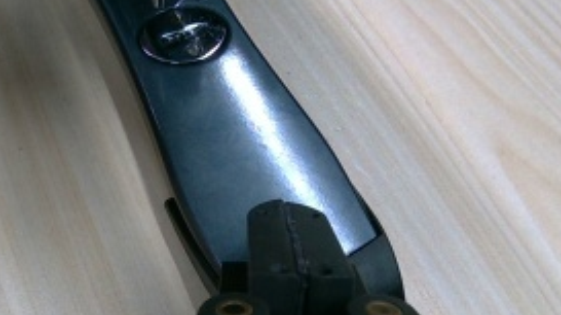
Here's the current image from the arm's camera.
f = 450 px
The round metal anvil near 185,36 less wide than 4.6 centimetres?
Yes
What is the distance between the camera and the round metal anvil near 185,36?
Approximately 13.8 centimetres
